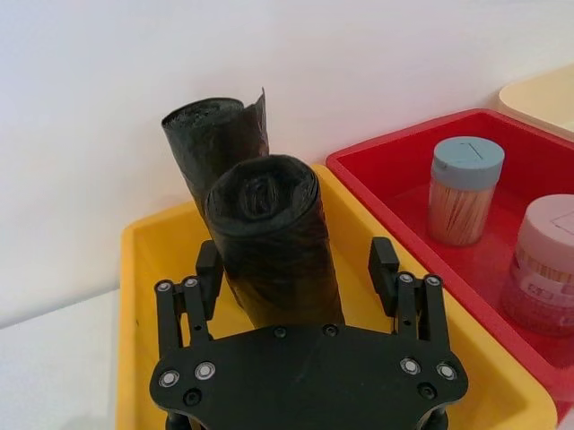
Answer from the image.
From where this photo was taken, how far away is the surface at <149, 176>?
A: 0.724 metres B: 1.143 metres C: 0.291 metres D: 0.459 metres
C

Can you tell how far the surface at <501, 159> is from the camera?
A: 0.157 metres B: 0.257 metres
B

quick q: the surface at <200, 148> farther from cam than the surface at <273, 363>?
A: No B: Yes
B

